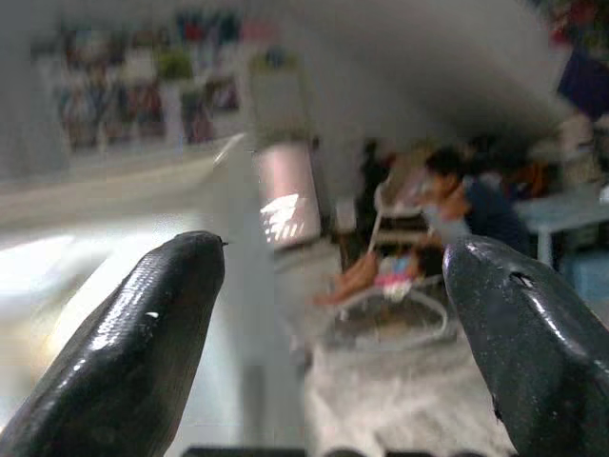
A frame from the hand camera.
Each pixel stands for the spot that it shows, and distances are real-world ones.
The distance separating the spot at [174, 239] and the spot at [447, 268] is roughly 7 centimetres.
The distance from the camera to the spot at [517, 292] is 7 centimetres.
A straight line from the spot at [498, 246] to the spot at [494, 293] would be 2 centimetres long.
